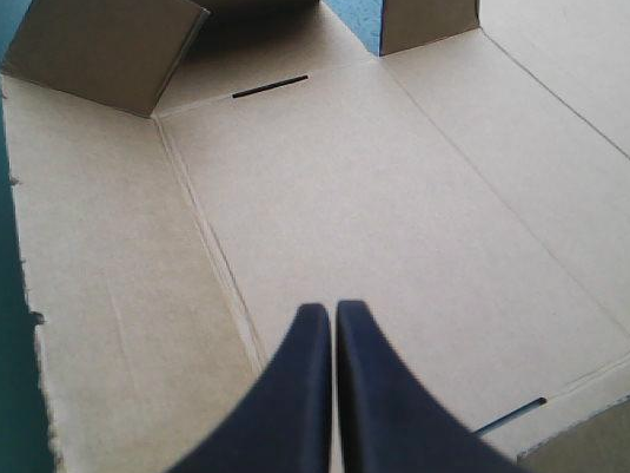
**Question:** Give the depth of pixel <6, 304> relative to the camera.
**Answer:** Maybe 12.4 inches.

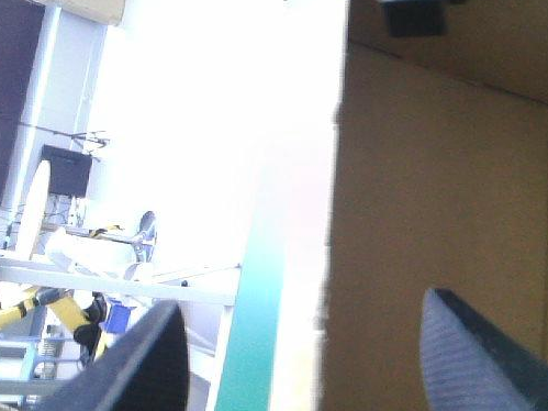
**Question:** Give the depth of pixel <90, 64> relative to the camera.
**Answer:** Maybe 177.9 inches.

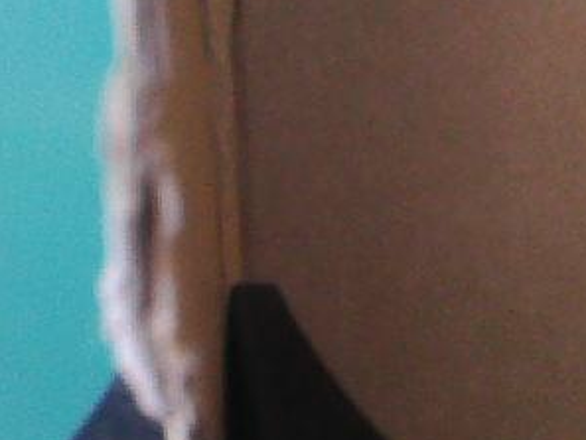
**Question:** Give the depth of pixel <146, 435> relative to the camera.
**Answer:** Maybe 3.4 inches.

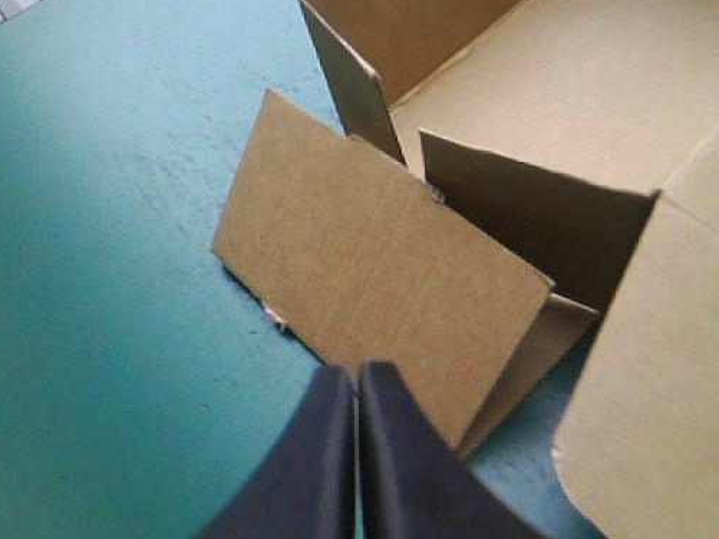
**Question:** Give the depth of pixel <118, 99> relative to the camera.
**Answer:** Maybe 19.9 inches.

